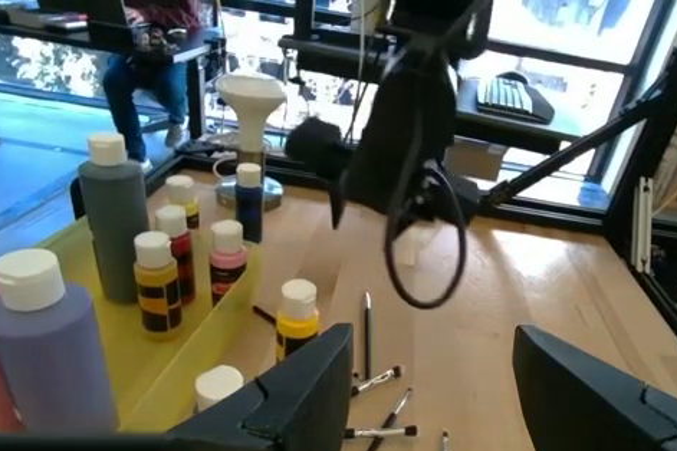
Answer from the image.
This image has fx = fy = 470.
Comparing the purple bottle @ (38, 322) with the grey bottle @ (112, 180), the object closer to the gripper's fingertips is the purple bottle.
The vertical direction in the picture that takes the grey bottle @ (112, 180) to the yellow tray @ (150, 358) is down.
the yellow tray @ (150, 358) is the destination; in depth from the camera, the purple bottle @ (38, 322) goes farther
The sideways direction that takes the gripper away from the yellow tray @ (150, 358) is right.
